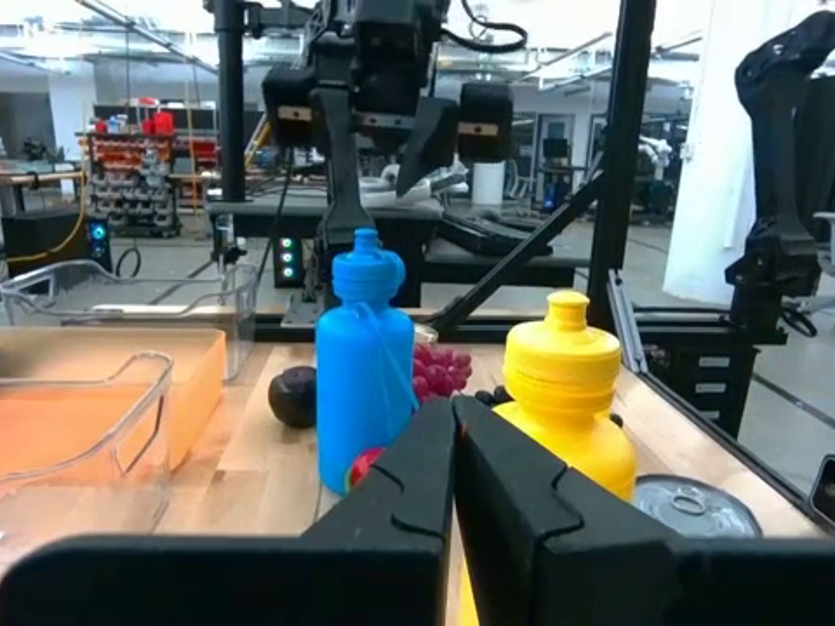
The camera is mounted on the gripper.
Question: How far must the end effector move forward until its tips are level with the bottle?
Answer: 25.4 cm in the pointing direction.

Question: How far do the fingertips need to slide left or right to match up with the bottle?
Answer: Roughly 3.6 cm to the left for the bottle.

